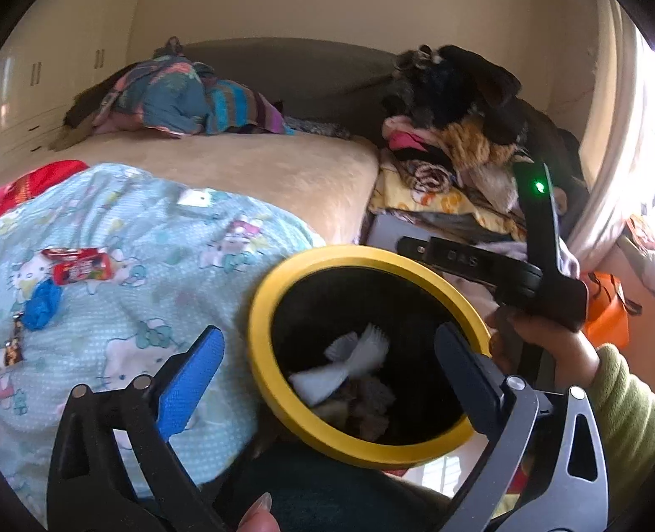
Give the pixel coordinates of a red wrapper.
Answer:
[81,268]

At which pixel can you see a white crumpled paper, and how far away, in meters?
[347, 364], 0.357 meters

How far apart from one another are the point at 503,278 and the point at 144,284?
0.341 m

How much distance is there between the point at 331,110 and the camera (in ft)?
4.321

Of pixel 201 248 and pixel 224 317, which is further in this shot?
pixel 201 248

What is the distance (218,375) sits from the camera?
0.188 m

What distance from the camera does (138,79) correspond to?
0.737 m

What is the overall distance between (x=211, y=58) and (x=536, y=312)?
2134 mm

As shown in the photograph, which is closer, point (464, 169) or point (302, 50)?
point (464, 169)

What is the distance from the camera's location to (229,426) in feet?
0.557

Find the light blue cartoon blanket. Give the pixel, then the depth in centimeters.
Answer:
(137, 244), 27.4 centimeters

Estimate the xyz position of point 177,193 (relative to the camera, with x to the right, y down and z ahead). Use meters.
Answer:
(-0.254, -0.121, 0.370)

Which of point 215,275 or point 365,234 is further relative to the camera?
point 365,234

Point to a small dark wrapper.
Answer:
[13,348]

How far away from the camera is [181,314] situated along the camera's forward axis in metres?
0.223

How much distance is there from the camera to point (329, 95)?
127.6 cm

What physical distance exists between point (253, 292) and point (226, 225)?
0.135 meters

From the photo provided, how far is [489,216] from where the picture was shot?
869 mm

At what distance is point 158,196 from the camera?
372mm

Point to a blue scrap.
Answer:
(42, 304)

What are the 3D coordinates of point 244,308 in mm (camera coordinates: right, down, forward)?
(-80, 42, 239)

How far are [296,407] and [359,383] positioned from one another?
9.29 inches
